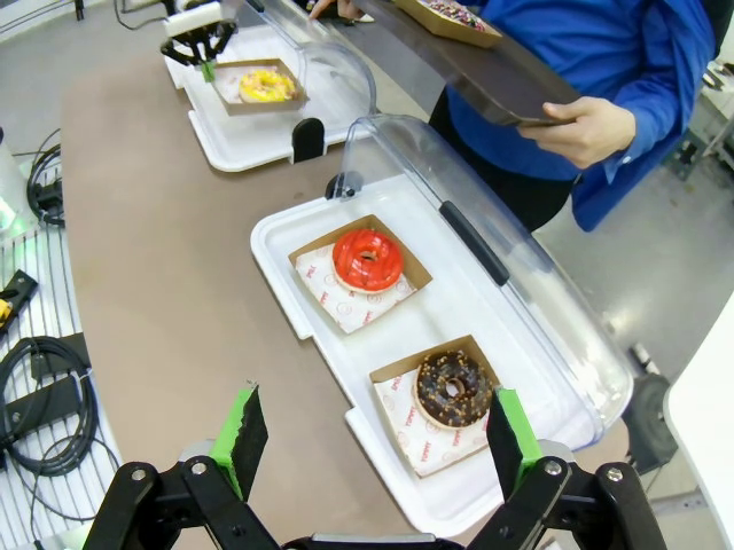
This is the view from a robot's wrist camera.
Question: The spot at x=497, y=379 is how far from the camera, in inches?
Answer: approx. 18.7in

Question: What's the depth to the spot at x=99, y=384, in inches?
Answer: approx. 16.5in

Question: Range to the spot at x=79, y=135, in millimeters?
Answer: approx. 615mm

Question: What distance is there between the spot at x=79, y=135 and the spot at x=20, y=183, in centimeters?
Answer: approx. 20.4cm

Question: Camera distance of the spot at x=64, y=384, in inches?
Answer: approx. 20.4in

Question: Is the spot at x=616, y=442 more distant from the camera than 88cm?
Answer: nope

